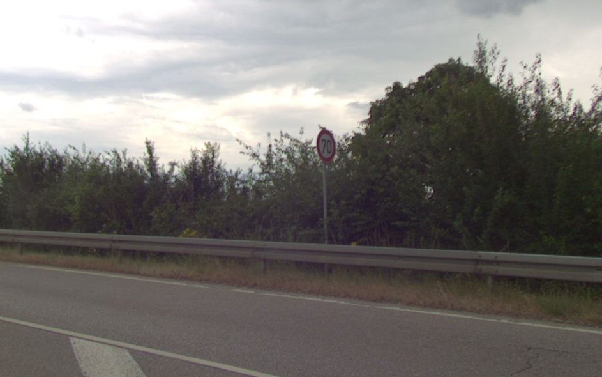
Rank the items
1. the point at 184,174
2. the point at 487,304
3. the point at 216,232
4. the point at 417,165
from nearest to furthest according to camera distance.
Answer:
the point at 487,304 < the point at 417,165 < the point at 216,232 < the point at 184,174

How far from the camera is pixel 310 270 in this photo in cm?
1248

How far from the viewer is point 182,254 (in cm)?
1272

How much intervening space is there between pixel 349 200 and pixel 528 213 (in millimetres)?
3118

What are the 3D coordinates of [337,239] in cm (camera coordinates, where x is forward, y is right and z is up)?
(1234, 65, -95)

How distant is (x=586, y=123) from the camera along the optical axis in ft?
39.0

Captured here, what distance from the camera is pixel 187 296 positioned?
9719mm

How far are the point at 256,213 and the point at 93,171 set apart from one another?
5.70 m

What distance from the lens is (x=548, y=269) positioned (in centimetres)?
880

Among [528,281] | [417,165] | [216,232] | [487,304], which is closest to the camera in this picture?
[487,304]

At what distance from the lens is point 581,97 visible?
39.2 ft

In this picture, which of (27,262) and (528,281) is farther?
(27,262)

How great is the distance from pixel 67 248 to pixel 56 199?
1.40 m

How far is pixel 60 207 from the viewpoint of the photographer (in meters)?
17.5

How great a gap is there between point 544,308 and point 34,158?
1571 centimetres

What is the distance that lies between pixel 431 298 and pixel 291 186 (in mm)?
4342

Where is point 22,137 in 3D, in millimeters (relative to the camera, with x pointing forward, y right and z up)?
(19061, -8742, 1578)

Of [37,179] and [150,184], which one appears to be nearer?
[150,184]

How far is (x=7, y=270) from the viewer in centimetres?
1317

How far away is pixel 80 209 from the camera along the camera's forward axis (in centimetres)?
1603

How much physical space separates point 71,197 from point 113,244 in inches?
155

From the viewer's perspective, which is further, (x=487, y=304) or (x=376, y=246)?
(x=376, y=246)

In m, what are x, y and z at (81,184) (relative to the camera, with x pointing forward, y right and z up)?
(16.51, -5.90, 0.09)
